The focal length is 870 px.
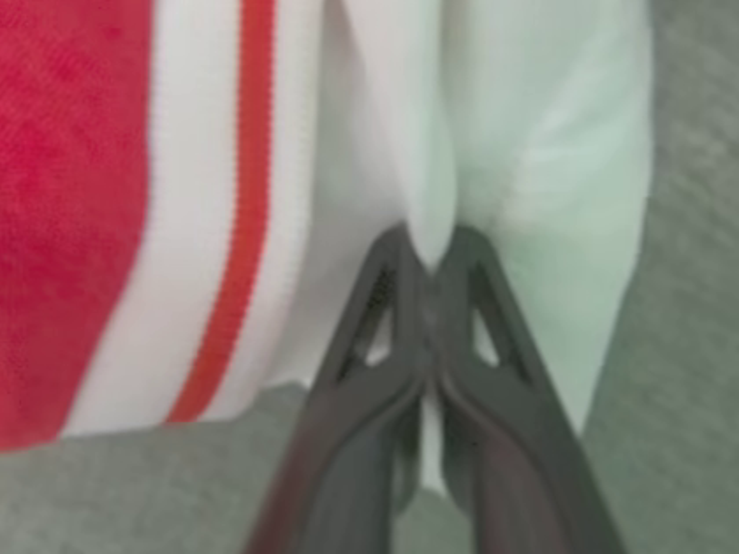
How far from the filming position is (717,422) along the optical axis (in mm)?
102

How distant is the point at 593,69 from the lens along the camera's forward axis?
8.4cm

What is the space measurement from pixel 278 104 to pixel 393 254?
0.019 meters

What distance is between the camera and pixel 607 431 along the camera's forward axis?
0.334 ft

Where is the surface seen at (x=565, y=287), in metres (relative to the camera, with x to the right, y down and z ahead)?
(0.022, 0.001, 0.094)

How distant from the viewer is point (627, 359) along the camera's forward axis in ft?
0.322

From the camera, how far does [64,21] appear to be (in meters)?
0.081

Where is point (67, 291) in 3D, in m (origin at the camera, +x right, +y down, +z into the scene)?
(-0.031, 0.001, 0.090)

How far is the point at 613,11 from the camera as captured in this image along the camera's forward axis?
0.082 meters

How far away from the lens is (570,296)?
9.5cm

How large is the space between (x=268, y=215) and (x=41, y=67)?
0.026 metres

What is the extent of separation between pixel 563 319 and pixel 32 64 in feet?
0.201

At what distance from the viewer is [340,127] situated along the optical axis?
0.282 feet

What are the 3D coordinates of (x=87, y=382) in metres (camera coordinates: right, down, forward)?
(-0.030, 0.011, 0.095)

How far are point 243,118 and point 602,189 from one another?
3.8 cm

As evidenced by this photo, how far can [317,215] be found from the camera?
90 millimetres

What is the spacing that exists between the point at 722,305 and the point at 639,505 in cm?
2.8
